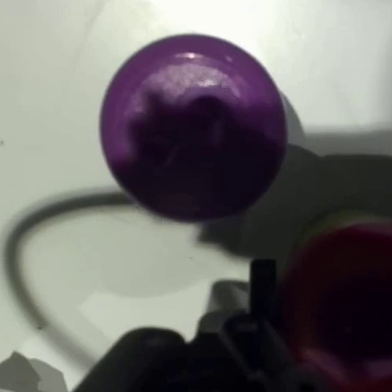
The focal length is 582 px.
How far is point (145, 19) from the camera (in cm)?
18.6
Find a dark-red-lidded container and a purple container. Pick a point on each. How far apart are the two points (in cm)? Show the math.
Dark-red-lidded container: at (378, 340), depth ≈ 14.7 cm
Purple container: at (193, 125), depth ≈ 13.6 cm
Gap in the image plane ≈ 7.0 cm
Depth gap = 14.7 − 13.6 = 1.1 cm
Distance = √(gap in the image plane² + depth gap²) = √(7.0² + 1.1²) = 7.1 cm
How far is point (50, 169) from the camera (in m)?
0.198
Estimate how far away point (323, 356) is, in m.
0.149
